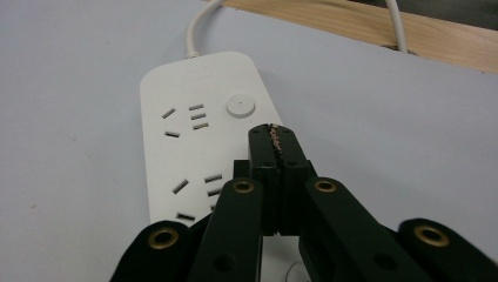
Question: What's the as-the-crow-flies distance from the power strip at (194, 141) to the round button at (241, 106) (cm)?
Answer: 3.0 centimeters

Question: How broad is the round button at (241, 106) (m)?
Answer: 0.014 meters

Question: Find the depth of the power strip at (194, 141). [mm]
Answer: 120 millimeters

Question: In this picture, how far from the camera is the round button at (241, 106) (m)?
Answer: 0.129 meters

